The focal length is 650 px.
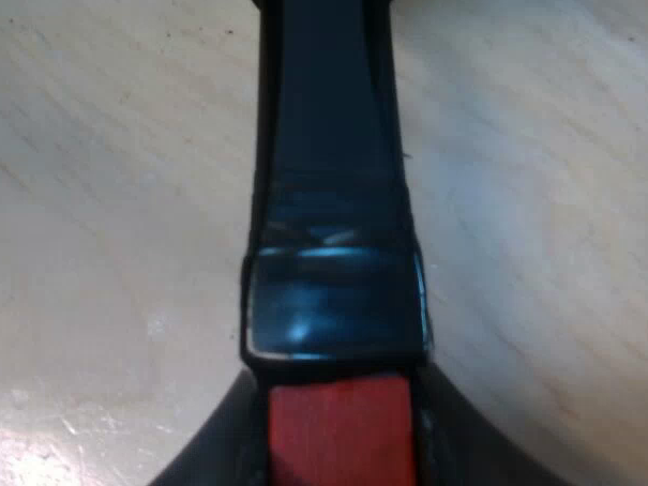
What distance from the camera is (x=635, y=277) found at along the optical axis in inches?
6.53

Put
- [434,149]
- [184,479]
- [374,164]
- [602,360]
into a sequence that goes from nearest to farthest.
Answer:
1. [184,479]
2. [374,164]
3. [602,360]
4. [434,149]

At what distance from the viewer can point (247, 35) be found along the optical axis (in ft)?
0.635

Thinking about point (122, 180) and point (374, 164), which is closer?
point (374, 164)

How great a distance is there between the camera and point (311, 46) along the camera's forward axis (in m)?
0.100

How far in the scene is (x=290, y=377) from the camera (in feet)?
0.291

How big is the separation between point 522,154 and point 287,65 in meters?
0.099

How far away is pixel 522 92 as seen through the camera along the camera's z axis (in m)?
0.185

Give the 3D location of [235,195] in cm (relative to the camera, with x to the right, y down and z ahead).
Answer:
(-2.4, -1.3, 17.6)

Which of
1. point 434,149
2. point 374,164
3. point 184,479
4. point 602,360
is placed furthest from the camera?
point 434,149

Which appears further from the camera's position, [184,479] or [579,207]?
[579,207]

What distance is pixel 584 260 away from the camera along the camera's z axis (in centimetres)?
16.8

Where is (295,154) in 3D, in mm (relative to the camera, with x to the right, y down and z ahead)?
(-4, -13, 96)

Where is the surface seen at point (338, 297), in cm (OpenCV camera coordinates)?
(0.2, 0.8, 9.0)

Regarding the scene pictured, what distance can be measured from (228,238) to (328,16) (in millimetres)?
82

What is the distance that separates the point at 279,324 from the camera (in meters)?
0.089

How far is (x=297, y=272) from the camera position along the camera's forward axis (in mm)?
91

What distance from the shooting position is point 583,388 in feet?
0.515

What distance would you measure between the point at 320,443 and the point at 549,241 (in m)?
0.105

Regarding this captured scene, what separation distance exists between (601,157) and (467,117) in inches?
1.47

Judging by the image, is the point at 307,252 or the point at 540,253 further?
the point at 540,253

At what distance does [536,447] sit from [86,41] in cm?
16.5
